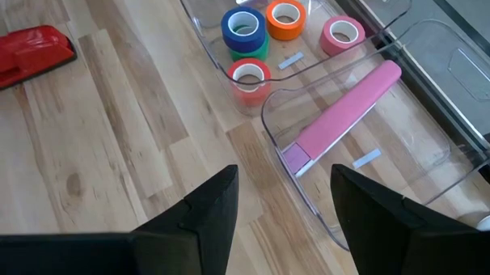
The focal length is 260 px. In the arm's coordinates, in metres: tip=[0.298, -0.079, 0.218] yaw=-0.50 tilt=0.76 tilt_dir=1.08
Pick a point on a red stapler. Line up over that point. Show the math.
Red stapler: pixel (36, 48)
Going straight down, the gripper lands at: (272, 218)
Offset right in the picture ≈ -0.316 m
Offset up in the picture ≈ 0.210 m
Picture right, in the arm's axes = (cos(yaw), sin(yaw)) = (cos(-0.50), sin(-0.50)) = (0.878, -0.479)
Picture up, in the arm's axes = (-sin(yaw), cos(yaw)) = (0.479, 0.878)
Move = offset right × picture right + offset up × picture up = -0.316 × (0.878, -0.479) + 0.210 × (0.479, 0.878) = (-0.177, 0.336) m
Target = tip + move = (0.298, -0.079) + (-0.177, 0.336) = (0.121, 0.257) m
Length of the move = √((-0.177)² + 0.336²) = 0.380 m
Lined up before moving (within 0.02 m)? 0.380 ≥ 0.02, so no
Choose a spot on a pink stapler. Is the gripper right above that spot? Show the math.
Pink stapler: pixel (320, 136)
Going straight down, the gripper lands at: (272, 218)
Offset right in the picture ≈ 0.053 m
Offset up in the picture ≈ 0.082 m
Picture right, in the arm's axes = (cos(yaw), sin(yaw)) = (cos(-0.50), sin(-0.50)) = (0.878, -0.479)
Picture up, in the arm's axes = (-sin(yaw), cos(yaw)) = (0.479, 0.878)
Move = offset right × picture right + offset up × picture up = 0.053 × (0.878, -0.479) + 0.082 × (0.479, 0.878) = (0.086, 0.047) m
Target = tip + move = (0.298, -0.079) + (0.086, 0.047) = (0.384, -0.032) m
Length of the move = √(0.086² + 0.047²) = 0.098 m
Lined up (within 0.02 m)? 0.098 ≥ 0.02, so no
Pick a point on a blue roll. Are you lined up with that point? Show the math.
Blue roll: pixel (243, 16)
Going straight down, the gripper lands at: (272, 218)
Offset right in the picture ≈ -0.038 m
Offset up in the picture ≈ 0.264 m
Picture right, in the arm's axes = (cos(yaw), sin(yaw)) = (cos(-0.50), sin(-0.50)) = (0.878, -0.479)
Picture up, in the arm's axes = (-sin(yaw), cos(yaw)) = (0.479, 0.878)
Move = offset right × picture right + offset up × picture up = -0.038 × (0.878, -0.479) + 0.264 × (0.479, 0.878) = (0.093, 0.250) m
Target = tip + move = (0.298, -0.079) + (0.093, 0.250) = (0.391, 0.171) m
Length of the move = √(0.093² + 0.250²) = 0.267 m
Lined up (within 0.02 m)? 0.267 ≥ 0.02, so no
